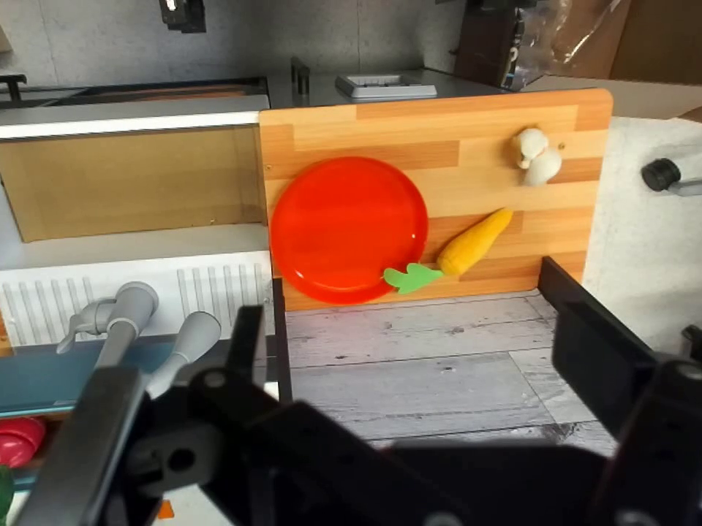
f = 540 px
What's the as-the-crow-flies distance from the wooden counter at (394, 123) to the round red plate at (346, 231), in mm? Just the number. 134
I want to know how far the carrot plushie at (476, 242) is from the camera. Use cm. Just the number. 65.0
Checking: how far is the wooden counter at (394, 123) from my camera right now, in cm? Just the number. 59.6
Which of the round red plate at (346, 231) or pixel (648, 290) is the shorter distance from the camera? round red plate at (346, 231)
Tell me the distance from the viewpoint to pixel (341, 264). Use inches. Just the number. 25.8
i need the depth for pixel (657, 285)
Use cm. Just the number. 141.4
